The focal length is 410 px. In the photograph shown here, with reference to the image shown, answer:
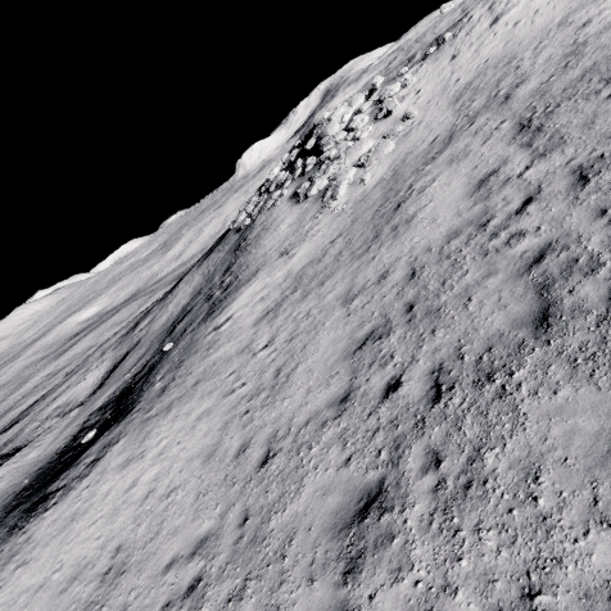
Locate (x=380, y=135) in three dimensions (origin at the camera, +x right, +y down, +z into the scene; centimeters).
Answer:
(348, -793, 1939)

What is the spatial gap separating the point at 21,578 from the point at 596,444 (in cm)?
1444

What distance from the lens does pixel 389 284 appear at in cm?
1112

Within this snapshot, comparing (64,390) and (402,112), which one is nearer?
(402,112)

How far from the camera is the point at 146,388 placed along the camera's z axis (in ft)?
56.4

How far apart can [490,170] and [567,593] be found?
10457 mm

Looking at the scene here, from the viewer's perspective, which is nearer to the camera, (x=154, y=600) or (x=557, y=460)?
(x=557, y=460)

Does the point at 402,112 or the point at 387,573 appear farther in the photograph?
the point at 402,112

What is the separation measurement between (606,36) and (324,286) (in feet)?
37.3

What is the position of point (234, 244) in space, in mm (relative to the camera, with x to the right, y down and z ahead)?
(-4698, -3984, 26953)

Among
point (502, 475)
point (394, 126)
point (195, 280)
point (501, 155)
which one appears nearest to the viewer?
point (502, 475)

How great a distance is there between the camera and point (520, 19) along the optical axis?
17.3 m

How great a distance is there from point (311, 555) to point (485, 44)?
2046 cm

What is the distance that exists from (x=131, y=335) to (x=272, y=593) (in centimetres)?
2892

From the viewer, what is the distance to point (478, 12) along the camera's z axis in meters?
20.7

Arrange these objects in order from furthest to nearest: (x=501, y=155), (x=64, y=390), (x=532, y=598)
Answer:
1. (x=64, y=390)
2. (x=501, y=155)
3. (x=532, y=598)

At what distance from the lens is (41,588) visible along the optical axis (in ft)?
34.2

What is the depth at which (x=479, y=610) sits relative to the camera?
471cm

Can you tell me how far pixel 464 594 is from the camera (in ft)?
16.1

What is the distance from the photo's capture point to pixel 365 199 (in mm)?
16577

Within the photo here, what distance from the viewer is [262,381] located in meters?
11.7

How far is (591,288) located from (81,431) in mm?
21232

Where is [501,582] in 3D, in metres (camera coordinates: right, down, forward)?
(2.29, 3.25, 4.77)
